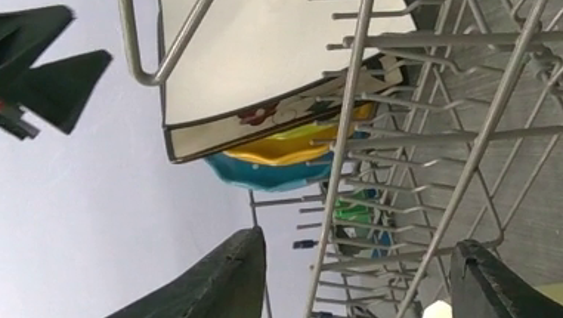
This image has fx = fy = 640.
Operator: Estimate the distance between the camera and the spot at (234, 88).
A) 762 mm
B) 1523 mm
C) 539 mm
D) 1077 mm
Robot: C) 539 mm
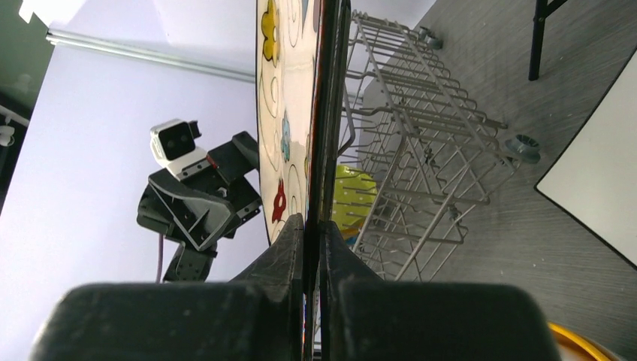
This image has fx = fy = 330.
Operator: Estimate the distance between the camera and the spot at (224, 100).
A) 2145 mm
B) 219 mm
C) 468 mm
D) 1002 mm
Robot: D) 1002 mm
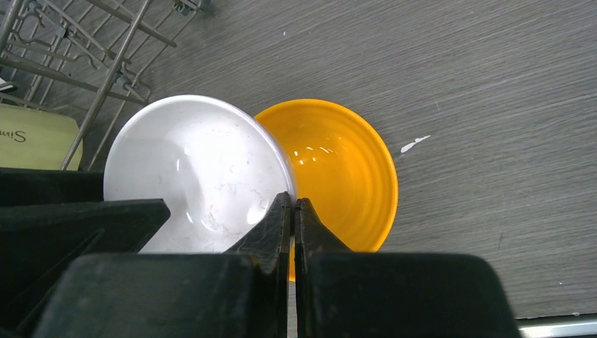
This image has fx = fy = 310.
Operator: Estimate the distance between the camera and the spot at (441, 77).
A) 256 mm
B) 540 mm
C) 1140 mm
Robot: A) 256 mm
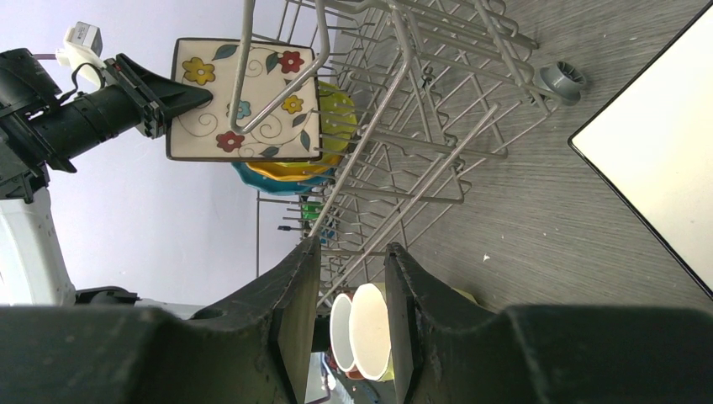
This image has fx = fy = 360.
Operator: Estimate the distance between the camera and the spot at (311, 104).
A) 949 mm
B) 552 mm
C) 1630 mm
D) 2800 mm
Robot: B) 552 mm
